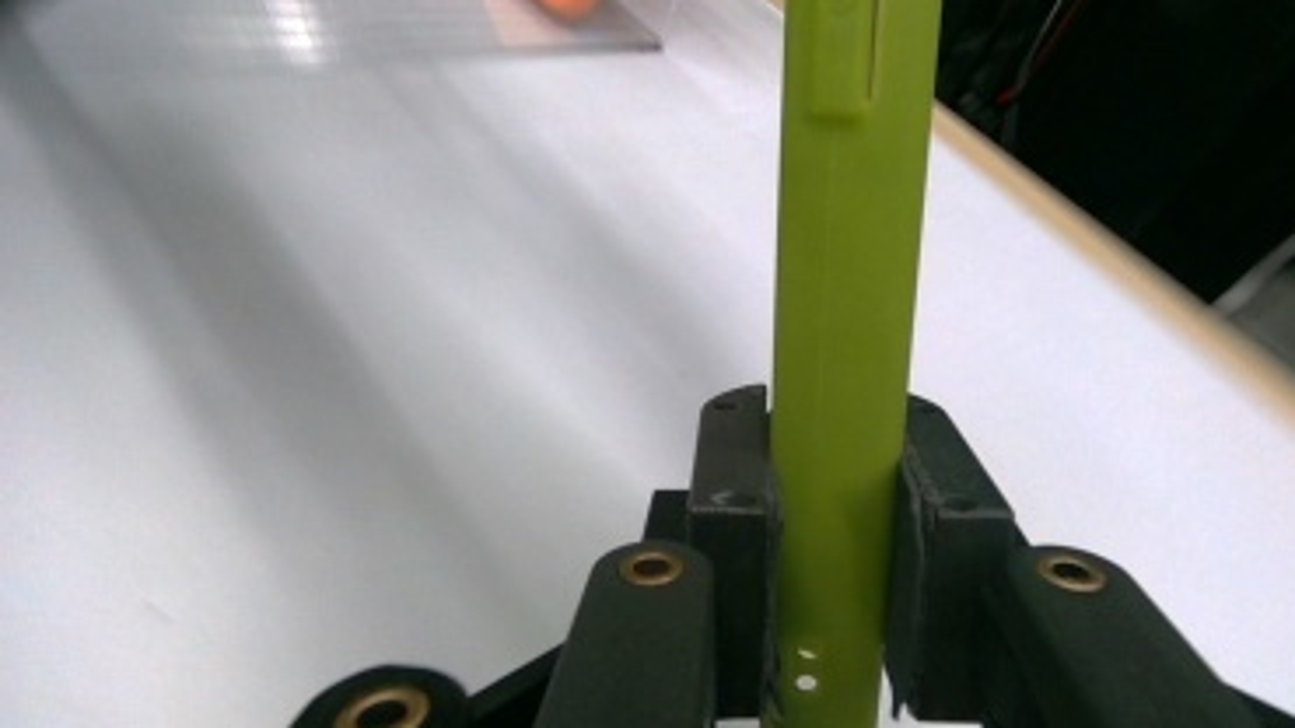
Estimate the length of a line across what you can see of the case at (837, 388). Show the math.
Physical span ≈ 1.5 cm
Endpoints: (771, 386), (904, 391)
Apparent span = √((904 − 771)² + (391 − 386)²) = 133 px
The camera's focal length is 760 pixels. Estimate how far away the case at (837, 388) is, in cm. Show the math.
Depth = focal length × physical span ÷ apparent span = 760 × 1.5 ÷ 133 = 8.6 cm
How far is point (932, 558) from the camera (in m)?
0.075
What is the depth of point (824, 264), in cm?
8.0
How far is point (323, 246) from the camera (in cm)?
19.9
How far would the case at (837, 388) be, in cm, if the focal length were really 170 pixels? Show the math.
Depth = focal length × physical span ÷ apparent span = 170 × 1.5 ÷ 133 = 1.9 cm
